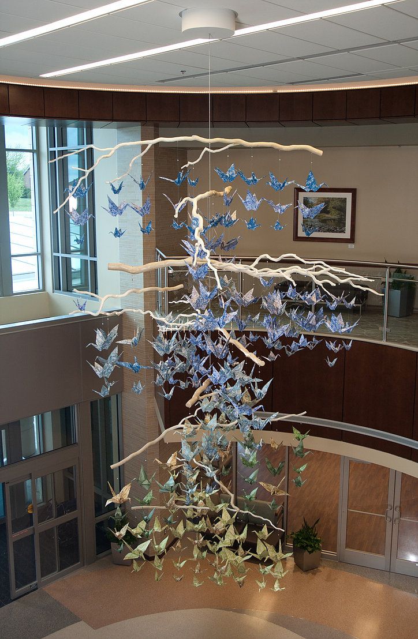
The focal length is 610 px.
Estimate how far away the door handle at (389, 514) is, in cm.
975.0
